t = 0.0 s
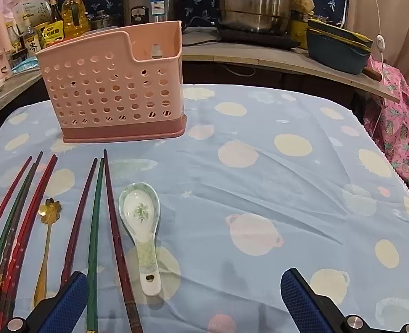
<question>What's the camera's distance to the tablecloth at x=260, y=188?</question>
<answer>Around 234 millimeters.</answer>
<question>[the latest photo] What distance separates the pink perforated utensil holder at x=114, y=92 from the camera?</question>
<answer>Its depth is about 263 millimeters.</answer>
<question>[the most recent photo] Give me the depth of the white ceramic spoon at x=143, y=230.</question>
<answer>Roughly 193 millimeters.</answer>
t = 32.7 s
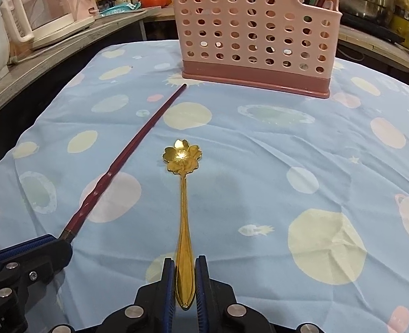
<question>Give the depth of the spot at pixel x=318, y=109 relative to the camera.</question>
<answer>Estimated at 222 millimeters.</answer>
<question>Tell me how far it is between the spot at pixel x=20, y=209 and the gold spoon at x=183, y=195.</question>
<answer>roughly 144 millimeters</answer>
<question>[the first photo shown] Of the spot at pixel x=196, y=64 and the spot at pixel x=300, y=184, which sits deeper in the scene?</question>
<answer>Probably the spot at pixel x=196, y=64.</answer>
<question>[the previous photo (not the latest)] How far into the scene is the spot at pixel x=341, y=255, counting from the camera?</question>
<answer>It's about 174 millimeters away.</answer>
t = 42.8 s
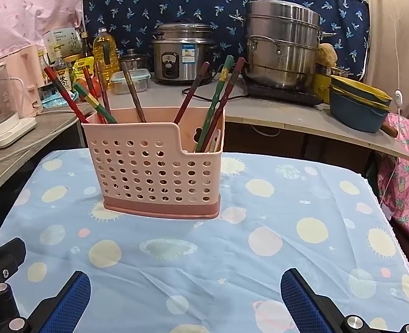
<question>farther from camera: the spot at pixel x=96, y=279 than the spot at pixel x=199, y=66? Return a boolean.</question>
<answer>False</answer>
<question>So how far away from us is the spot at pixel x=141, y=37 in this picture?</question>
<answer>Looks like 1080 millimeters.</answer>
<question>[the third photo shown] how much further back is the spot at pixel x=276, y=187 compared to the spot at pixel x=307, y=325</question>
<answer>Close to 339 millimeters.</answer>
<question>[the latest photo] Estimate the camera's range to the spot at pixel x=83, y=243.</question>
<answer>I'd estimate 287 millimeters.</answer>
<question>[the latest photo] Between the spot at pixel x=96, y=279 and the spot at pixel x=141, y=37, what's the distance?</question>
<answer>Straight line: 1189 millimeters.</answer>
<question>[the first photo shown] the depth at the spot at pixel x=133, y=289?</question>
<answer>Depth: 151 millimeters.</answer>
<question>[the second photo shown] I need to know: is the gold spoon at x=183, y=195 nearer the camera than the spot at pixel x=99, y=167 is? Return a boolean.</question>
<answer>True</answer>
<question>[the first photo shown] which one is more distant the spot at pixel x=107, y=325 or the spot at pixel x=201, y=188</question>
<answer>The spot at pixel x=201, y=188 is deeper.</answer>
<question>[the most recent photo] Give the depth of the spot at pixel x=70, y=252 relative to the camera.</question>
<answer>It's 271 millimeters away.</answer>
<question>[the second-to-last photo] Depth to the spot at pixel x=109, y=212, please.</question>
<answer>The spot at pixel x=109, y=212 sits about 149 millimeters away.</answer>
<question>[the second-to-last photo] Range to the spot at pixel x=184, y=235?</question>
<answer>It's about 131 millimeters away.</answer>
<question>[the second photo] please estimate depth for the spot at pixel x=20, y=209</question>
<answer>Roughly 156 millimeters from the viewpoint.</answer>
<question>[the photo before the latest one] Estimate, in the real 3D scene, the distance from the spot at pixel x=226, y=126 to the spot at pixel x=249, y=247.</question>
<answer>Estimated: 113 millimeters.</answer>
